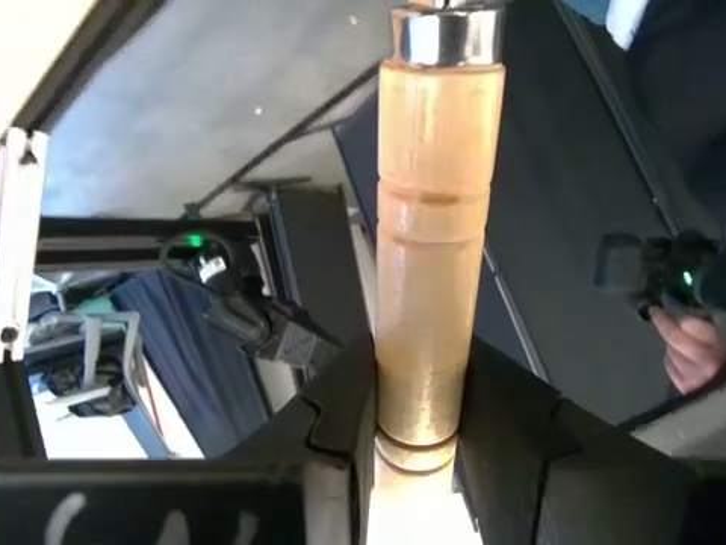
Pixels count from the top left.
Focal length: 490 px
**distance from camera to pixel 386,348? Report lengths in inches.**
3 in

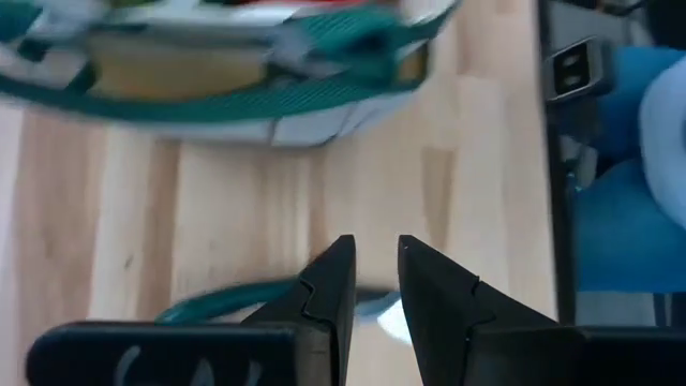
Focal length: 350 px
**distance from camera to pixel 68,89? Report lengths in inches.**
5 in

